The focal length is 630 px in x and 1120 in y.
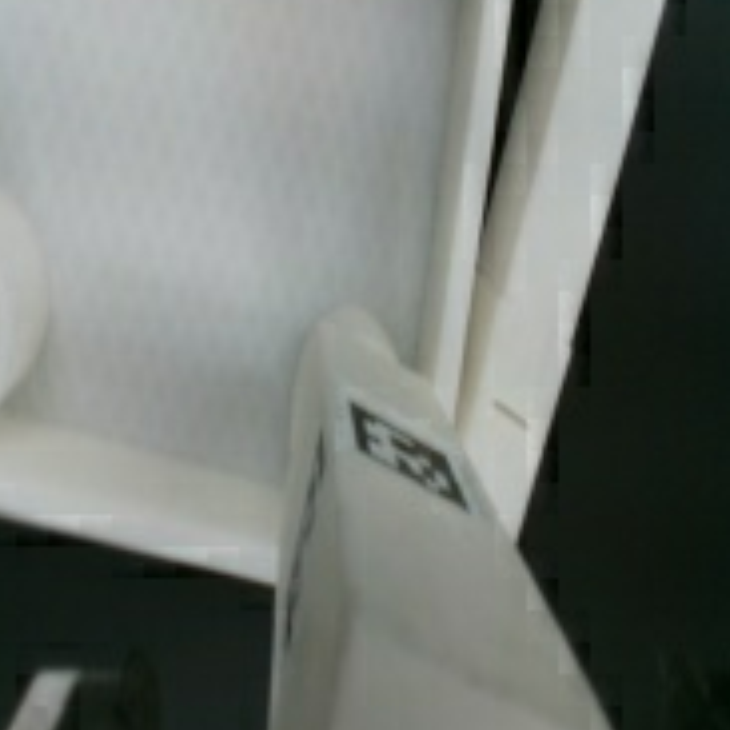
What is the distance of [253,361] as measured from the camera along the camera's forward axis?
18.3 cm

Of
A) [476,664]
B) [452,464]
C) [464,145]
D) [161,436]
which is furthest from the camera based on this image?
[161,436]

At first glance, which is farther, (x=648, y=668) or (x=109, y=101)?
(x=648, y=668)

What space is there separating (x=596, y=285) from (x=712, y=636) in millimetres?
83

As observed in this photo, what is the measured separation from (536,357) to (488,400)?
1.4 centimetres

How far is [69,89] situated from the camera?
0.168m

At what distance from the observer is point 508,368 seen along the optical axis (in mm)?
167

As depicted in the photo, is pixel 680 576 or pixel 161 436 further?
pixel 680 576

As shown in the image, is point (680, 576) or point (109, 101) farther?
point (680, 576)

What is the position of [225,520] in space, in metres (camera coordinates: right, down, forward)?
(-0.037, 0.023, 0.166)

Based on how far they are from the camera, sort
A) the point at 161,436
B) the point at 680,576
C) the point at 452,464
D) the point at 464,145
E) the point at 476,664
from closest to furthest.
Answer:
the point at 476,664
the point at 452,464
the point at 464,145
the point at 161,436
the point at 680,576

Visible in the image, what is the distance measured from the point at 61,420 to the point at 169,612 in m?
0.045

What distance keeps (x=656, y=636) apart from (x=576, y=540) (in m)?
0.036

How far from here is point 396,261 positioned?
182mm

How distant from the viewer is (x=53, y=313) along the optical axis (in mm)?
175

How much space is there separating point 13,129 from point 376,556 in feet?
0.466

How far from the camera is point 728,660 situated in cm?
21.2

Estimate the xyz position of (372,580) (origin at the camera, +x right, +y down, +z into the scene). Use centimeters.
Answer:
(0.1, 1.3, 6.5)

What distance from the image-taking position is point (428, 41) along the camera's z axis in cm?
17.5

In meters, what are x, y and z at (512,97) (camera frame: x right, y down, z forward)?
(0.043, -0.043, 0.182)

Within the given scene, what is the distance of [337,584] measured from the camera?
6.5 centimetres

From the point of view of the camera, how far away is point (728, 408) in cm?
20.0

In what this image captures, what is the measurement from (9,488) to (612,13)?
16.3 centimetres
